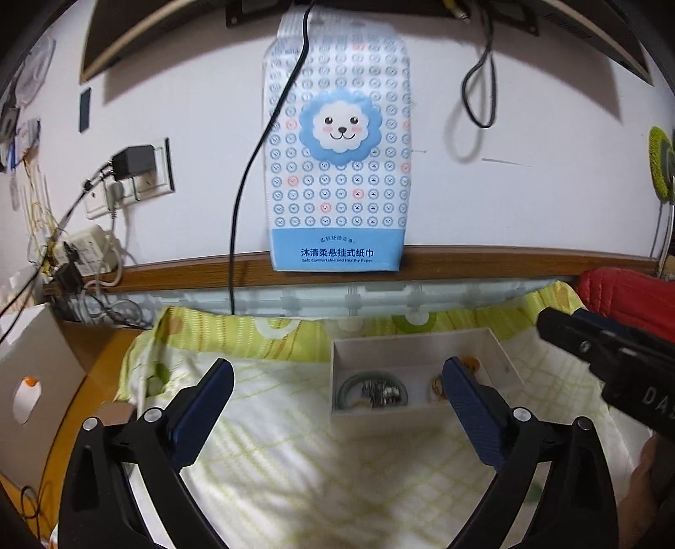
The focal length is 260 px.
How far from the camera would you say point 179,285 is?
1.150ft

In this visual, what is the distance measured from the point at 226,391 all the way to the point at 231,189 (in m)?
0.31

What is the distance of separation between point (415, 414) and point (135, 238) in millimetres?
505

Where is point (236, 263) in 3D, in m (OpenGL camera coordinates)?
(-0.139, 0.033, -0.333)

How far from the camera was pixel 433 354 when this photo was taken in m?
0.28

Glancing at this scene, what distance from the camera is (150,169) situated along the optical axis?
286mm

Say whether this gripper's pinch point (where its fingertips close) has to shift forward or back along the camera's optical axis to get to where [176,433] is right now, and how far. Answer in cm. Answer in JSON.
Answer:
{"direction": "back", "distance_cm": 7.2}

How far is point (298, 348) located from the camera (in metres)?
0.32

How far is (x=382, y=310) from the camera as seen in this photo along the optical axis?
39.2cm

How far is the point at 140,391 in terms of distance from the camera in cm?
21.0

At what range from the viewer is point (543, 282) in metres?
0.34

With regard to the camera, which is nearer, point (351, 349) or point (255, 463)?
point (255, 463)

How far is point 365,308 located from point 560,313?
0.997ft

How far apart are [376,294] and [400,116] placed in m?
0.25

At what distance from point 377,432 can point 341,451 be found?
0.04 m

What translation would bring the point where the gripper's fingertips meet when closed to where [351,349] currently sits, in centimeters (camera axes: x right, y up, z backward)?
(1.4, -3.2, -14.5)

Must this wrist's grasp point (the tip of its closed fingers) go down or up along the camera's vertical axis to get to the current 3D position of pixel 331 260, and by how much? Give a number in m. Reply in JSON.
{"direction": "up", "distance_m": 0.064}

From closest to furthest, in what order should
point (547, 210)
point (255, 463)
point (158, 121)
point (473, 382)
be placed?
1. point (473, 382)
2. point (255, 463)
3. point (158, 121)
4. point (547, 210)

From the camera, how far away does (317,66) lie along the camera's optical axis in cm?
18.1

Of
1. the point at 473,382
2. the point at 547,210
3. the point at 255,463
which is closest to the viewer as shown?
the point at 473,382

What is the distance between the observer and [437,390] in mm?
247

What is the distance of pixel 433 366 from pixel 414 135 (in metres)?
0.29

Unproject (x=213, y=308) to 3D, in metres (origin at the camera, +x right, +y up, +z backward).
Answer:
(-0.207, -0.034, -0.394)

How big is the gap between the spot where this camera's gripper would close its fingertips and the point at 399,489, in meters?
0.14

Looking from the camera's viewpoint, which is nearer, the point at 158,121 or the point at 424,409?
the point at 424,409

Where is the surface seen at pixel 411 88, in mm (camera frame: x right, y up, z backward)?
(94, 256, -253)

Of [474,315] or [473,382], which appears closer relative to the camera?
[473,382]
